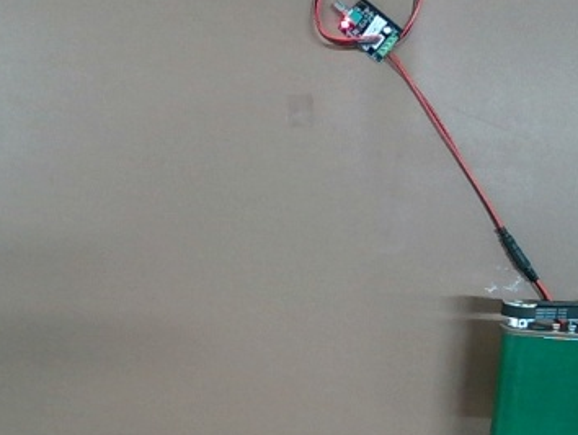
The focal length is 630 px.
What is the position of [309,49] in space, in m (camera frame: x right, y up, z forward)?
(0.018, 0.151, 0.577)

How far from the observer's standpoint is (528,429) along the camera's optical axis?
1.790ft

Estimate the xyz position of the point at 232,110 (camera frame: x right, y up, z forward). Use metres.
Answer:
(-0.052, 0.097, 0.577)

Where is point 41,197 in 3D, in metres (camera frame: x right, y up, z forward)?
(-0.228, 0.019, 0.573)

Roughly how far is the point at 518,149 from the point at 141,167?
0.349 meters

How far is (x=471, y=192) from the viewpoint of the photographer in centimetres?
59.6

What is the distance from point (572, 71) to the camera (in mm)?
592

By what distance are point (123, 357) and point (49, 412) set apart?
90 mm

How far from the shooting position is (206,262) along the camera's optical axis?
0.587 m

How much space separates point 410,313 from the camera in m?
0.602

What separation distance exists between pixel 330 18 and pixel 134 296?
1.023ft

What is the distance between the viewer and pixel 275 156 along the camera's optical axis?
58.3 cm

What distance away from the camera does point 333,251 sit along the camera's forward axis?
0.593 meters

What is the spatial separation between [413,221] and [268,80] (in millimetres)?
186

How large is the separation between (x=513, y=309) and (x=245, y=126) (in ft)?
0.927

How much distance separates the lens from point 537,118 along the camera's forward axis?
594 millimetres

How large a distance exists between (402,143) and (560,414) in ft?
0.894

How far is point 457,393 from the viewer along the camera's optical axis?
0.611 metres
